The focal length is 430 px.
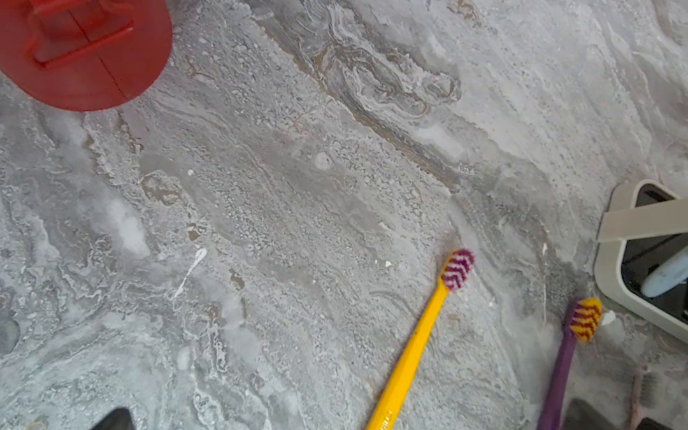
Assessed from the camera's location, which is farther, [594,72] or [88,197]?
[594,72]

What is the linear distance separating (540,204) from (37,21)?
0.28 metres

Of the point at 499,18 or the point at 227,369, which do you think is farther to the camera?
the point at 499,18

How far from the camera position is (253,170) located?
0.25m

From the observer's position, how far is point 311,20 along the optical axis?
0.880ft

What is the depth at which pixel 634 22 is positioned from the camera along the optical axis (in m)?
0.33

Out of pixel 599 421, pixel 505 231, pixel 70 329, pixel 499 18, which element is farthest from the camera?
pixel 499 18

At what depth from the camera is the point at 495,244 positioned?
278 mm

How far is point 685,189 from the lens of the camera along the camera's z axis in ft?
1.05

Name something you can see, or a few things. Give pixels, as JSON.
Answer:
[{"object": "purple toothbrush", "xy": [549, 423]}]

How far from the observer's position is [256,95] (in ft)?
0.83

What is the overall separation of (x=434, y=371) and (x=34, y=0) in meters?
0.25

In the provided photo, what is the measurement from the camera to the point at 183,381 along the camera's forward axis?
228mm

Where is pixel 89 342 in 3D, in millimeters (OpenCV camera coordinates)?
(-127, 58, 220)

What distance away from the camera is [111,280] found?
22.5 centimetres

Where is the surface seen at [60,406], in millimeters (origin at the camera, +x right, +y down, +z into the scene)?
(-136, 85, 214)

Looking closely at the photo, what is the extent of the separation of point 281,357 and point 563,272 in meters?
0.19

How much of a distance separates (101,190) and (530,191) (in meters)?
0.26
